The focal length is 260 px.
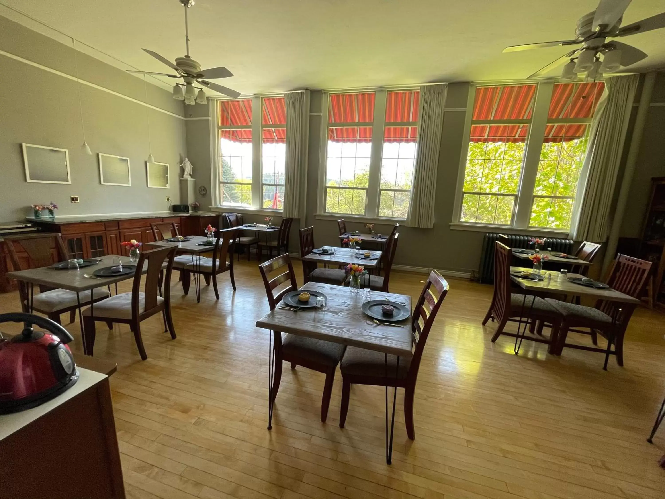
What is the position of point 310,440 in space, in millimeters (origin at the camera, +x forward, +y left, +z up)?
(1588, 138, -1168)

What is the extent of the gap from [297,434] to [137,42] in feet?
18.0

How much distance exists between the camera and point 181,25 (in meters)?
3.38

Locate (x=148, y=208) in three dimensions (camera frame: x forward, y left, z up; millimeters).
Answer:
(5691, 4037, 892)

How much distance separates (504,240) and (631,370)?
2492mm

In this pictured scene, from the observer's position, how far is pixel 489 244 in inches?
191

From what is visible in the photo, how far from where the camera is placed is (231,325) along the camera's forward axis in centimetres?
294

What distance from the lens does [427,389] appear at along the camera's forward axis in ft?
6.81

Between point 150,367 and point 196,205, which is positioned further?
point 196,205

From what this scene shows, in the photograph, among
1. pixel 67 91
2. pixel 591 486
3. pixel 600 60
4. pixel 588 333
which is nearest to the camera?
pixel 591 486

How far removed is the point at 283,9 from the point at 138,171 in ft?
14.3

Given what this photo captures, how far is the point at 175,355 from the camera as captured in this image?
7.71 ft

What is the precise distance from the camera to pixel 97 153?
4605mm

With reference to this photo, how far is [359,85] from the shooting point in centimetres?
514

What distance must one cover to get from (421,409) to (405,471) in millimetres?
500

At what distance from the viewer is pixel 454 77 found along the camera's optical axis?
460cm

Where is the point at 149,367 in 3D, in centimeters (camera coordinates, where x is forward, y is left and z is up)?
(217, 153, -99)

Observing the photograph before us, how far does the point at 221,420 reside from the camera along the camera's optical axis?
1.70 metres

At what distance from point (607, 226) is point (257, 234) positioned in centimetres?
668

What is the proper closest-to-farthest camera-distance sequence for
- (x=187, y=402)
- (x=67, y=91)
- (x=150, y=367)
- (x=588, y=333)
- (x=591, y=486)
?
(x=591, y=486)
(x=187, y=402)
(x=150, y=367)
(x=588, y=333)
(x=67, y=91)

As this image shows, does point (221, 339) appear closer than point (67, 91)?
Yes

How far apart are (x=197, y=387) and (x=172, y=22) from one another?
14.1 feet
